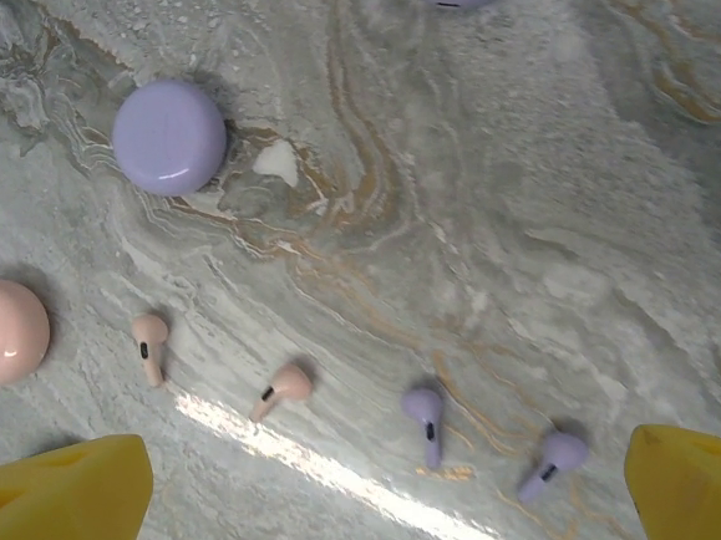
Prompt: The lilac disc near (169, 132) less wide than 120 mm?
A) No B) Yes
Response: B) Yes

